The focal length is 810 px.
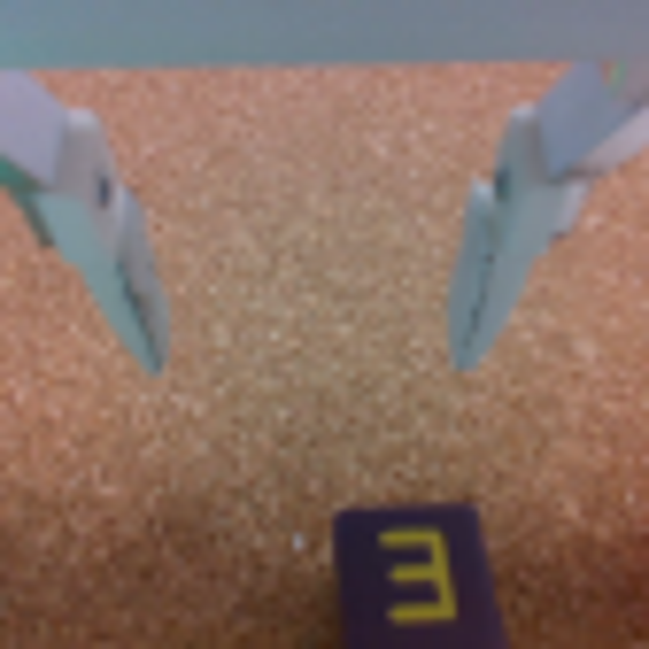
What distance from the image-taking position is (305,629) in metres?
0.21

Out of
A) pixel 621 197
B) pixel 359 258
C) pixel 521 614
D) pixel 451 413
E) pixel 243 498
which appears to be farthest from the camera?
pixel 621 197

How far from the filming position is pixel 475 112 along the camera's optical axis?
362mm

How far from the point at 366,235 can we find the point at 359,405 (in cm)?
8.0

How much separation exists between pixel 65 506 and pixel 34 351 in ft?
0.20

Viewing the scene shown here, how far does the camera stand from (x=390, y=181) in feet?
1.08

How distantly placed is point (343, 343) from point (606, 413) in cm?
8.6

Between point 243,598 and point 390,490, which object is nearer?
point 243,598

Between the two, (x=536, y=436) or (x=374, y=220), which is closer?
(x=536, y=436)

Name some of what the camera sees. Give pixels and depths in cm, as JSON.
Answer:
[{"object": "purple block", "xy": [413, 575], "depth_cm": 18.2}]

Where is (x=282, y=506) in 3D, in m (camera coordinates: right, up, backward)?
(-0.014, -0.051, -0.232)

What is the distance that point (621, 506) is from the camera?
23.3cm

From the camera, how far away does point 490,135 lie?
0.35 meters

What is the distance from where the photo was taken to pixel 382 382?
26.1 cm

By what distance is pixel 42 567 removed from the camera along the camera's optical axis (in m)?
0.22

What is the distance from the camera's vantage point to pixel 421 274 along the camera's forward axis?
0.29 m

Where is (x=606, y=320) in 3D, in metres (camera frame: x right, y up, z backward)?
(0.094, 0.002, -0.280)

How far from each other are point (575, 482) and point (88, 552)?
0.14 metres
